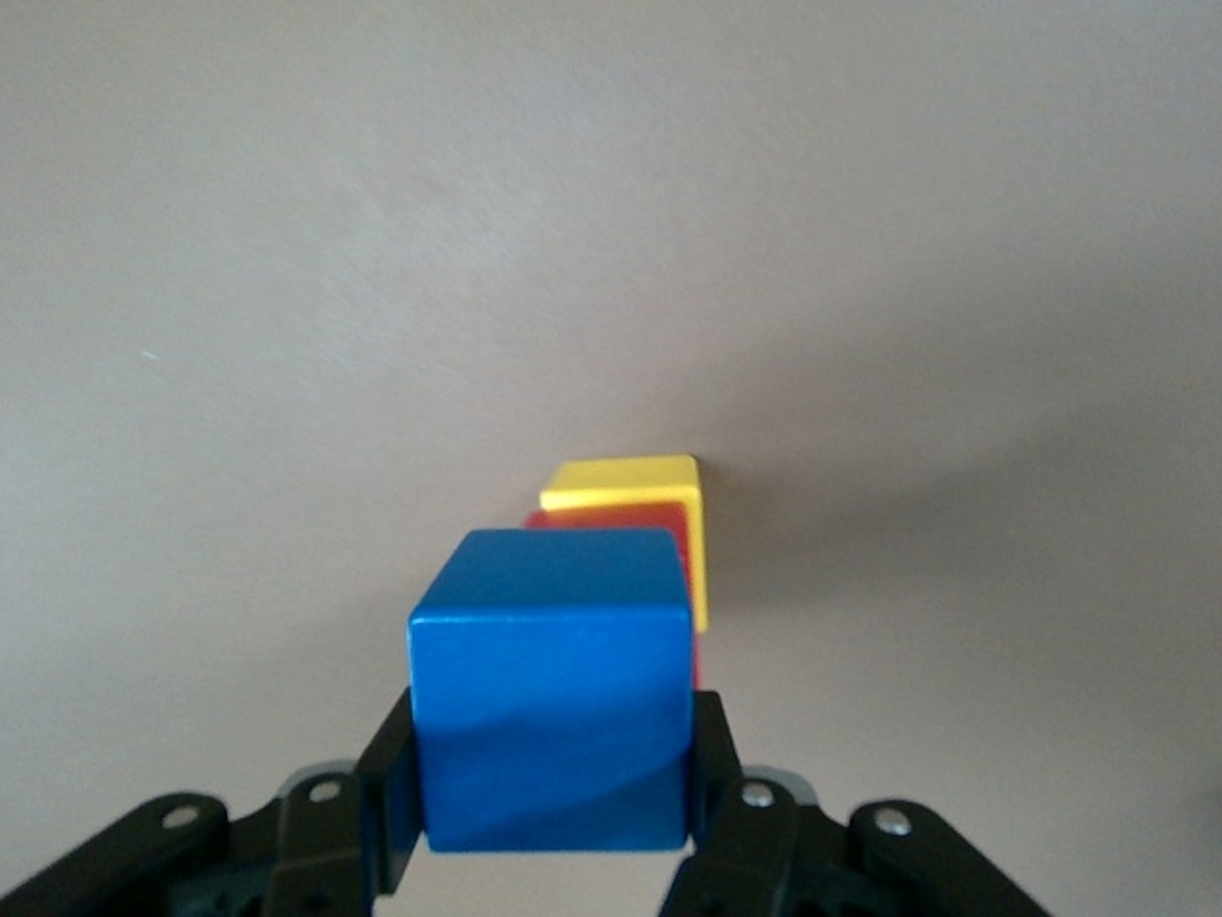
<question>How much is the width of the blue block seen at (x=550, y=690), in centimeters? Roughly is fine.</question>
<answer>5 centimeters</answer>
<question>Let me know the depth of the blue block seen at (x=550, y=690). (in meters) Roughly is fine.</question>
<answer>0.13 meters</answer>
